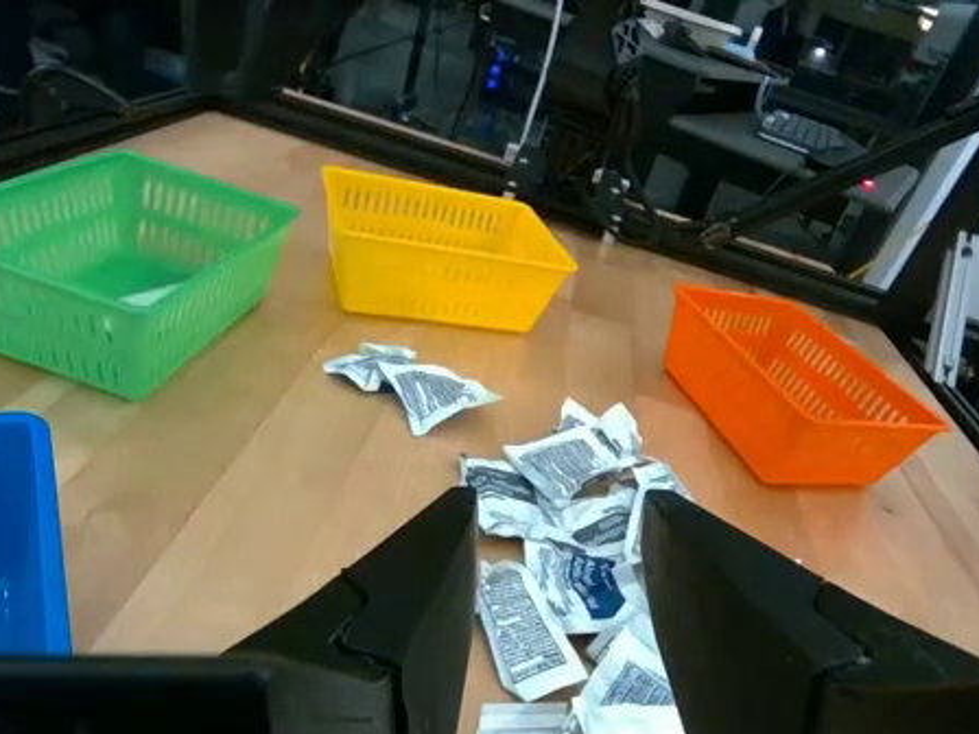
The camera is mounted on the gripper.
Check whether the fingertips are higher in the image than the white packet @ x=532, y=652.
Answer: Yep.
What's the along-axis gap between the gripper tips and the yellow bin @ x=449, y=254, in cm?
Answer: About 31.8 cm along the axis.
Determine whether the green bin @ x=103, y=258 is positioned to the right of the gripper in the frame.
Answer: Nope
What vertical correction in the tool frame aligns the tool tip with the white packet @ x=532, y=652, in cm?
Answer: It's 11.1 cm down in the gripper's frame.
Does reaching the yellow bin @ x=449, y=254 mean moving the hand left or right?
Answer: Left.
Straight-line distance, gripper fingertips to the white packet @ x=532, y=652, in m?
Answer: Approximately 0.153 m.
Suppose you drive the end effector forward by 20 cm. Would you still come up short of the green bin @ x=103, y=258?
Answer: Yep
